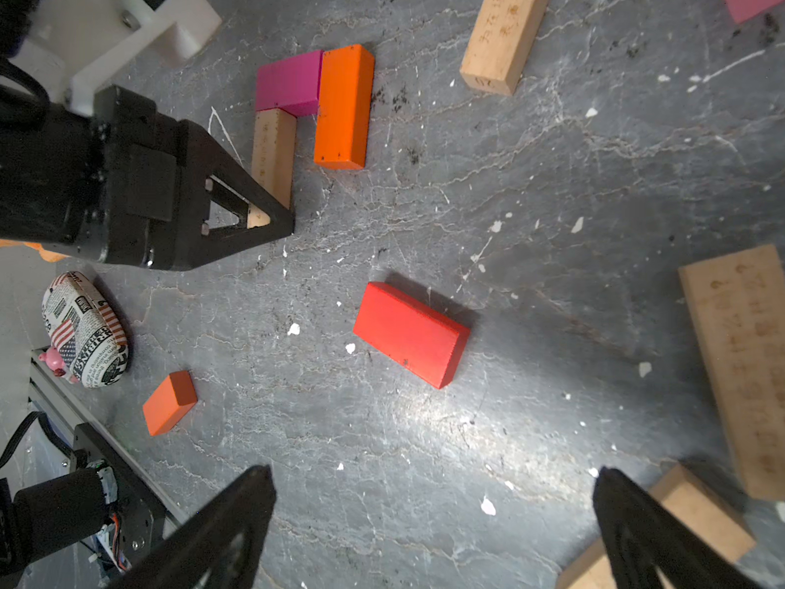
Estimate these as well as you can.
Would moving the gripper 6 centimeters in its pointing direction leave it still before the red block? yes
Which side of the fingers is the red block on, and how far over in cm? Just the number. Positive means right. -1.6
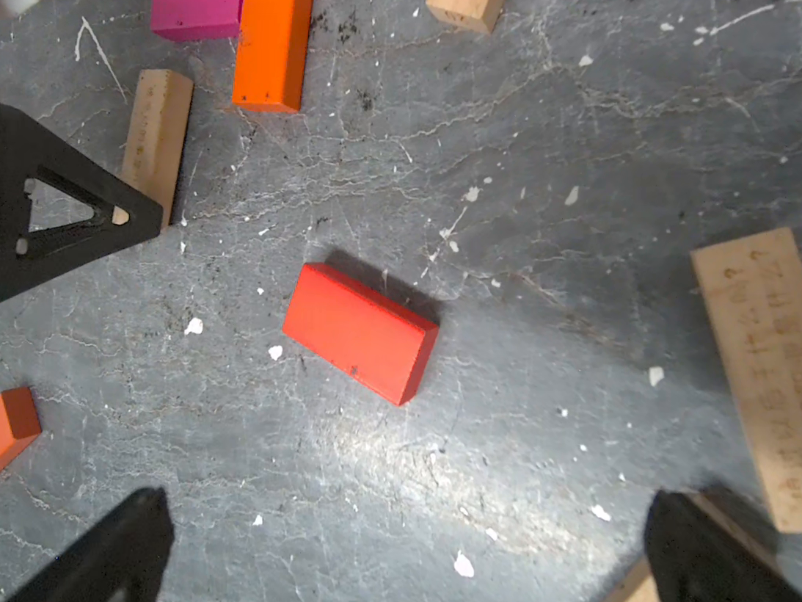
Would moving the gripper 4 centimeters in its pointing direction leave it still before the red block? yes
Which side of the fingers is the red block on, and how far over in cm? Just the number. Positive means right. -2.4
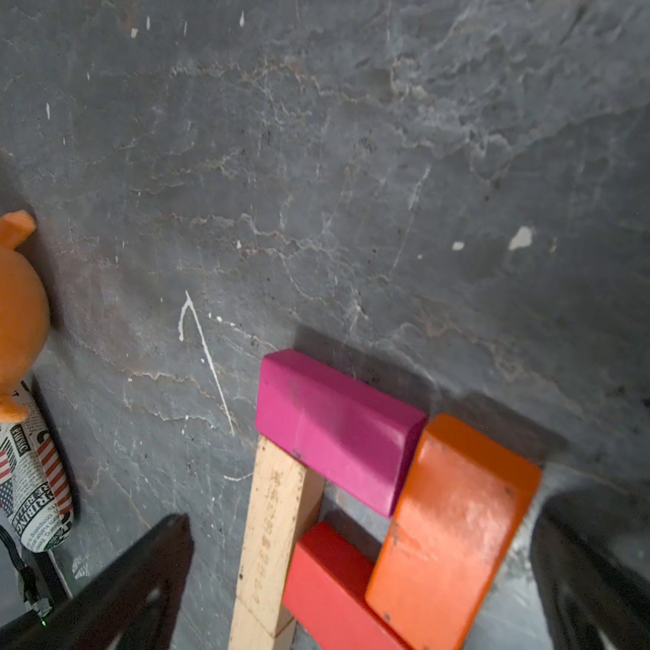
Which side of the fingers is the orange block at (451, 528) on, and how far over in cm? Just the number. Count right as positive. 2.1
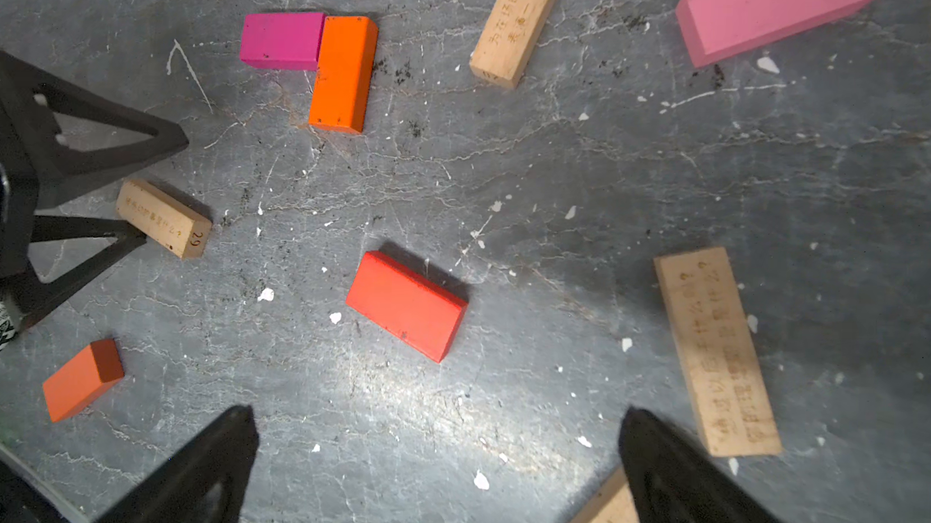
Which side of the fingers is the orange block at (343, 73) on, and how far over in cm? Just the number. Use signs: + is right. -5.9
